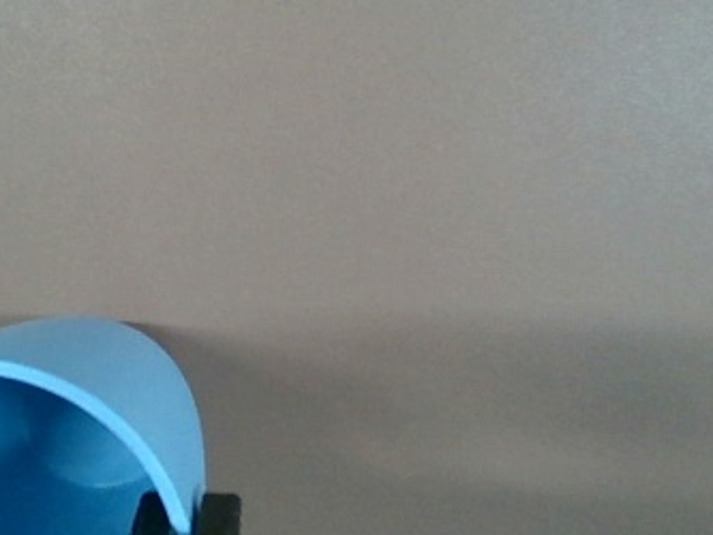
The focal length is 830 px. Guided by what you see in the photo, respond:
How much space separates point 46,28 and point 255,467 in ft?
0.466

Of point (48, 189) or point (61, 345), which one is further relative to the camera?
point (48, 189)

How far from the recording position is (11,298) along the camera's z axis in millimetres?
232

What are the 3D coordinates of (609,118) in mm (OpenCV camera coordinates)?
(72, -43, 248)

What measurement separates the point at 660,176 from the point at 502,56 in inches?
2.30

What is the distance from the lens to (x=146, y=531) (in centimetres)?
13.9

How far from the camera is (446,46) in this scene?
239mm

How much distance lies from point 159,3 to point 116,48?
17 mm

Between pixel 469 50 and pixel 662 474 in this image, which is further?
pixel 662 474

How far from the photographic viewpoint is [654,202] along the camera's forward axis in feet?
0.831

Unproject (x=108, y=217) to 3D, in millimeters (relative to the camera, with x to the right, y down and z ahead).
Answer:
(-72, -15, 232)

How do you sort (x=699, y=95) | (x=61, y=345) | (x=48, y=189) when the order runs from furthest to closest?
(x=699, y=95) → (x=48, y=189) → (x=61, y=345)

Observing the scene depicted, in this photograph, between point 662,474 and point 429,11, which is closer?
point 429,11

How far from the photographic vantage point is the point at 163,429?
0.164 m

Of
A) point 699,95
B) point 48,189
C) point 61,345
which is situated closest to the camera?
point 61,345

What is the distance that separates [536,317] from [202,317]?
0.323ft

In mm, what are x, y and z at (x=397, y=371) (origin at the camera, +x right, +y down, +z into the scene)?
(11, 31, 250)

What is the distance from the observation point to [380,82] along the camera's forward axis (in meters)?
0.238

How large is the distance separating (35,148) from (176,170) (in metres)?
0.041

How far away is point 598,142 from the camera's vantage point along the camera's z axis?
9.79 inches

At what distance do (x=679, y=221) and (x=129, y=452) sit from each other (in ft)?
0.573

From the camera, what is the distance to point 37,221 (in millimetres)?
230

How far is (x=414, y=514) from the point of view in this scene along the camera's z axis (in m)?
0.257
